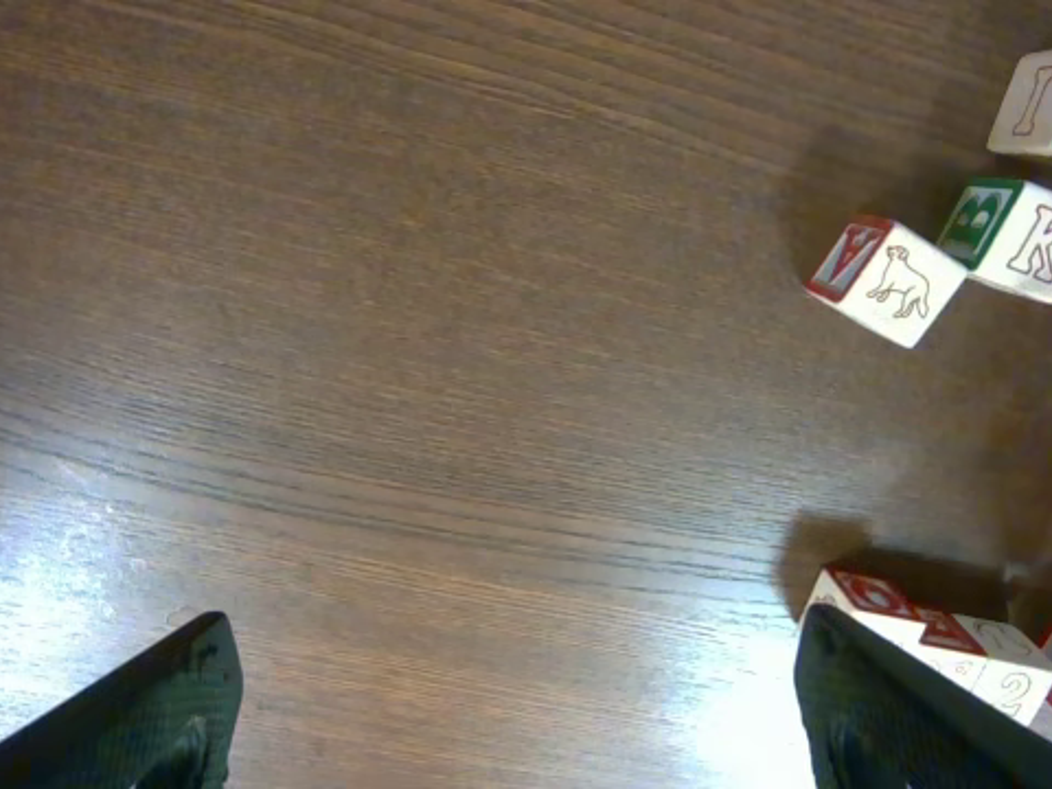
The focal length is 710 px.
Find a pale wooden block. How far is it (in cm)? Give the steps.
Position in the image: (888, 281)
Opposite edges: (835, 245), (939, 314)
Size in pixels = √((939 − 835)² + (314 − 245)²) = 125 px
True size ≈ 3.9 cm
Distance from the camera = focal length × true size / size in pixels = 710 × 3.9 / 125 = 22.2 cm
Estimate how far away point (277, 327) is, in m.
0.250
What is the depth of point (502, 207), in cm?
23.9
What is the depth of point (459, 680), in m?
0.302
